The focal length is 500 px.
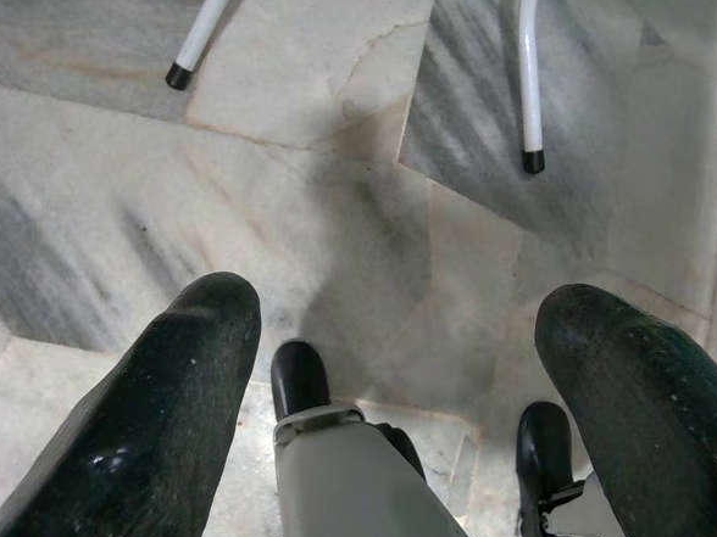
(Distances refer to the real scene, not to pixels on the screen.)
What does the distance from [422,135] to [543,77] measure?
0.656 ft

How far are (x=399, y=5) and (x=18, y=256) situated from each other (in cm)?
60.4

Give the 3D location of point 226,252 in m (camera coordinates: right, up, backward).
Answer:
(-0.170, 0.020, -0.640)

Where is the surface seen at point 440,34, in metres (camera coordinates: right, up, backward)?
(0.117, 0.331, -0.688)

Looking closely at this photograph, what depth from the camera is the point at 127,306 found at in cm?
62.7

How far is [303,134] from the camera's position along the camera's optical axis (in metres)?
0.660

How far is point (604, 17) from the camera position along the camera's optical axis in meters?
0.712

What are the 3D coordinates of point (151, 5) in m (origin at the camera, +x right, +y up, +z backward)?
(-0.276, 0.353, -0.655)

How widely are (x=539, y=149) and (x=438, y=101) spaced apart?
15.3 centimetres

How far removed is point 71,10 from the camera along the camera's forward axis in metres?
0.647

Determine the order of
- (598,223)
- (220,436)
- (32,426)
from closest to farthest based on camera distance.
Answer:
(220,436), (32,426), (598,223)

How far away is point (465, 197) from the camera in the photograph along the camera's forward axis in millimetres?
674

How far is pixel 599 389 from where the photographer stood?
8.0 cm

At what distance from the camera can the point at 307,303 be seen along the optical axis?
0.645 meters

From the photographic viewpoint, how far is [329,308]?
2.120 feet

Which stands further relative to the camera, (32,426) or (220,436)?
(32,426)

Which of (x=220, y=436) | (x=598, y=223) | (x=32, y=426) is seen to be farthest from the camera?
(x=598, y=223)

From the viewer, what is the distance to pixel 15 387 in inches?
24.01

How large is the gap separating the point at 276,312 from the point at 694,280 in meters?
0.589

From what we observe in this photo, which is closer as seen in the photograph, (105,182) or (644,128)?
(105,182)

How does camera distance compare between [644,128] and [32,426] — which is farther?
[644,128]

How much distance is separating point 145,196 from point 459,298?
1.413 ft

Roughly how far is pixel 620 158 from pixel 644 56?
0.166 m
